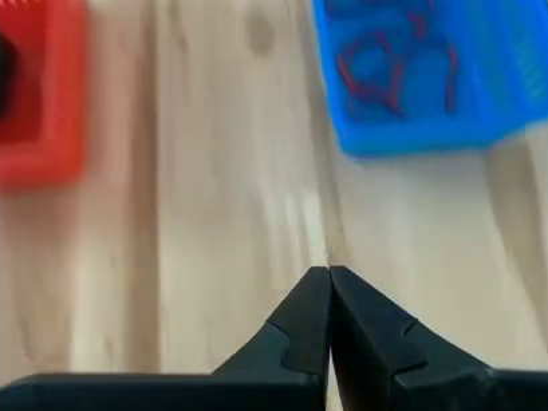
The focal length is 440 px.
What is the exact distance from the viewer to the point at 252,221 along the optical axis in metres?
0.235

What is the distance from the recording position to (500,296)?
0.219 m

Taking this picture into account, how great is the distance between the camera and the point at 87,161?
0.817 feet

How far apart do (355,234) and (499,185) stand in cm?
8.7

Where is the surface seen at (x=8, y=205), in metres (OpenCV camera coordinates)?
(-0.145, 0.000, 0.242)

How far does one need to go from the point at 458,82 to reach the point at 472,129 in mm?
78

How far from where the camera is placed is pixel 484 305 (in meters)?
0.217

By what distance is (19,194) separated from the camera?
24.3 centimetres

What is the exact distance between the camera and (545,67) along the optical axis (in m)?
0.203

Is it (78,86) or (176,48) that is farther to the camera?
(176,48)

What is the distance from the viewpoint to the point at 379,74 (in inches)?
10.20

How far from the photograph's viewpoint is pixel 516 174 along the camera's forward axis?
0.239 meters

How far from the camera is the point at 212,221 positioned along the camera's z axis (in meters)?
0.236

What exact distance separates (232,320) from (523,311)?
0.149 m

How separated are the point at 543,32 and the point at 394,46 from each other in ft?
0.275

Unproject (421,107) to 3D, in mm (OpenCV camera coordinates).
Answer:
(86, -57, 251)

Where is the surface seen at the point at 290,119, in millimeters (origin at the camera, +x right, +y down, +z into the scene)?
(10, -50, 254)

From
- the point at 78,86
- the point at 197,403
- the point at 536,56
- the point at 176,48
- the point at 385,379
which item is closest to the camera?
the point at 197,403

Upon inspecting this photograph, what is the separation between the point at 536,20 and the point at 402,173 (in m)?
0.098

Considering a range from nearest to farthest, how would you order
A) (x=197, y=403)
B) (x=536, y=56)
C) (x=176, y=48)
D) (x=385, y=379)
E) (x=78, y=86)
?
(x=197, y=403) < (x=385, y=379) < (x=536, y=56) < (x=78, y=86) < (x=176, y=48)

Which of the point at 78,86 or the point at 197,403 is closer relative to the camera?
the point at 197,403

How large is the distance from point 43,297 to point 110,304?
0.114 feet

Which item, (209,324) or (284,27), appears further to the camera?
(284,27)
